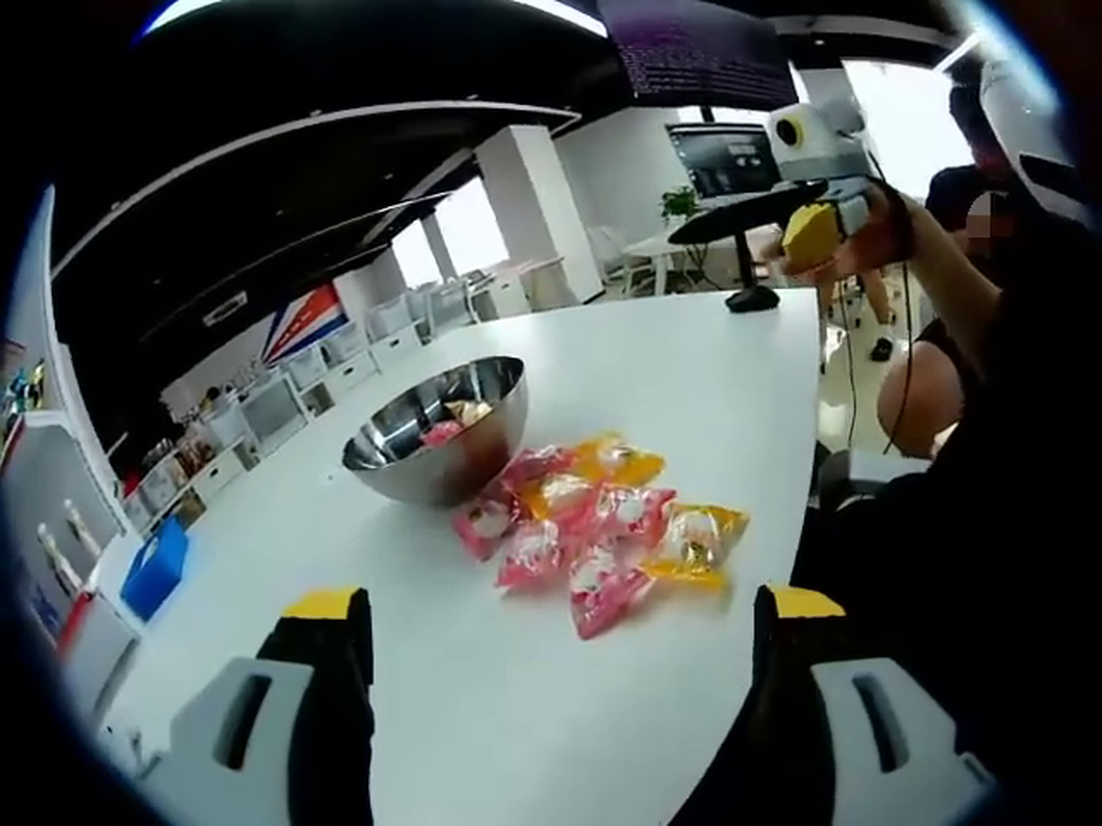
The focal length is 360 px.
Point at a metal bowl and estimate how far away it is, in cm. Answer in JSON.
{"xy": [410, 465], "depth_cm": 24.8}
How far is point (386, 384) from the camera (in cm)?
90.6
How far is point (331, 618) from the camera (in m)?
0.073
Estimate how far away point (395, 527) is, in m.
0.329
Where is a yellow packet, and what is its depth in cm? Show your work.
Position in the image: (606, 456)
Endpoints: (578, 452), (663, 465)
Size in the image = sqrt((663 - 578)^2 + (465 - 452)^2) = 86 px
True size: about 7.4 cm
Distance = focal length * true size / size in the image = 360 * 7.4 / 86 = 31.0 cm
